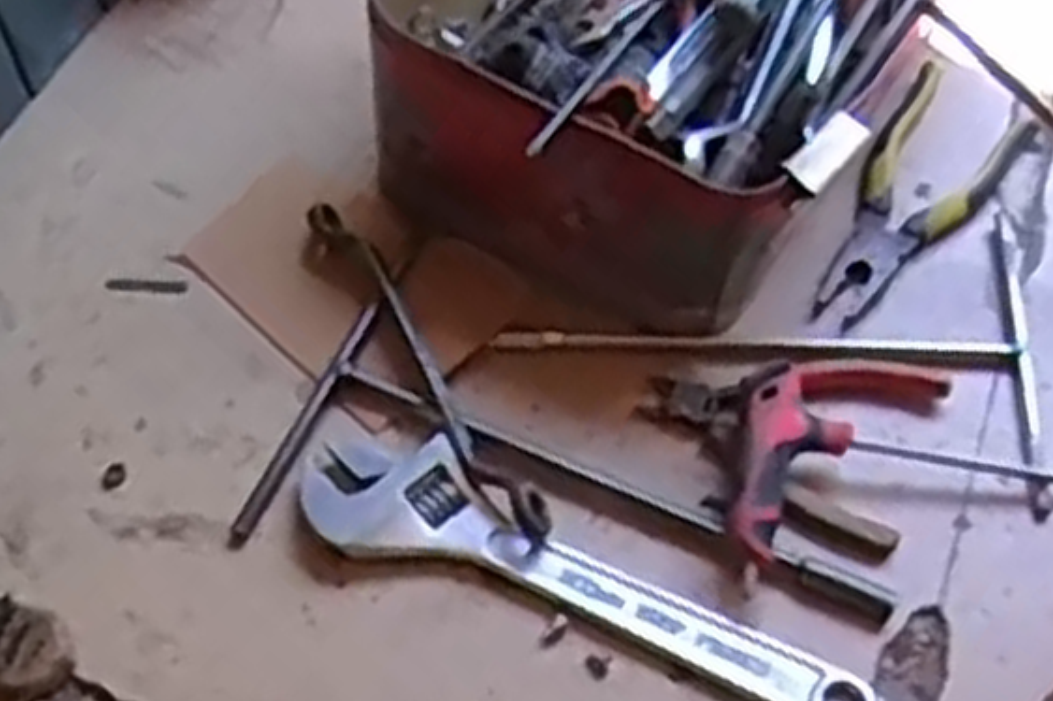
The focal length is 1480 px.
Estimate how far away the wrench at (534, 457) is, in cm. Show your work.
Edges: (228, 528), (895, 611)
Actual span across the view ≈ 32.0 cm
Apparent span = √((895 − 228)² + (611 − 528)²) = 672 px
Distance from the camera = focal length × actual span / apparent span = 1480 × 32.0 / 672 = 70.5 cm
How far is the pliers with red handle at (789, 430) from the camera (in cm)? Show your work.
Edges: (645, 406), (938, 404)
Actual span across the view ≈ 14.8 cm
Apparent span = √((938 − 645)² + (406 − 404)²) = 293 px
Distance from the camera = focal length × actual span / apparent span = 1480 × 14.8 / 293 = 74.8 cm
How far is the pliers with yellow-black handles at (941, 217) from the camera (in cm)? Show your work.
Edges: (810, 320), (1032, 117)
Actual span across the view ≈ 16.9 cm
Apparent span = √((1032 − 810)² + (320 − 117)²) = 301 px
Distance from the camera = focal length × actual span / apparent span = 1480 × 16.9 / 301 = 83.1 cm
